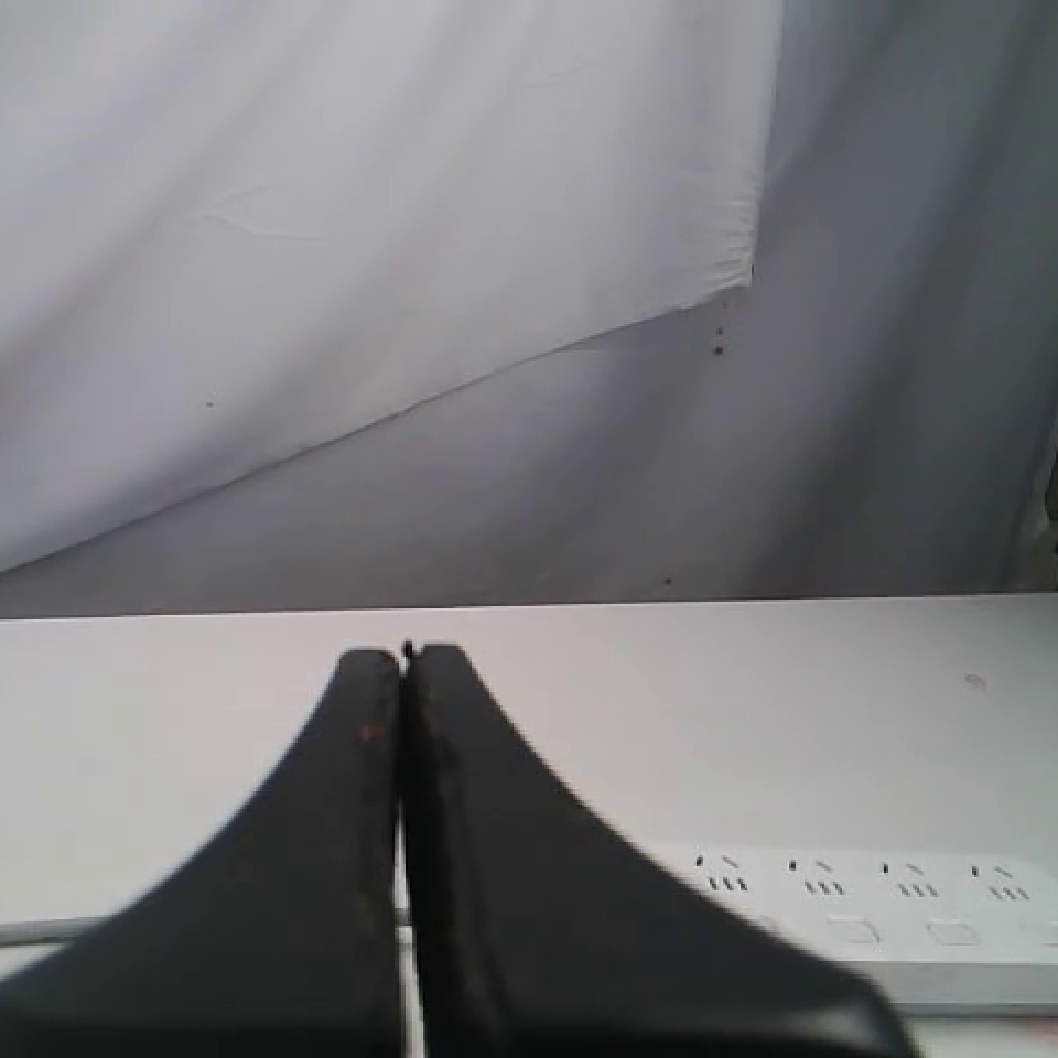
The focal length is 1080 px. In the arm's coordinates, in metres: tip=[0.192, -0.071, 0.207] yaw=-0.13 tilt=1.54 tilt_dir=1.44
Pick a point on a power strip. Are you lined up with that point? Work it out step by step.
Power strip: pixel (902, 915)
Spot straight below the gripper: below the image
Offset right in the image: about 0.236 m
Offset up in the image: about 0.240 m
Image right, in the arm's axes = (cos(yaw), sin(yaw)) = (cos(-0.13), sin(-0.13)) = (0.992, -0.130)
Image up, in the arm's axes = (-sin(yaw), cos(yaw)) = (0.130, 0.992)
Move = offset right * image right + offset up * image up = 0.236 * (0.992, -0.130) + 0.240 * (0.130, 0.992) = (0.265, 0.207) m
Target = tip + move = (0.192, -0.071) + (0.265, 0.207) = (0.457, 0.136) m
Distance to move = sqrt(0.265^2 + 0.207^2) = 0.336 m
Lined up (within 0.02 m)? 0.336 >= 0.02, so no
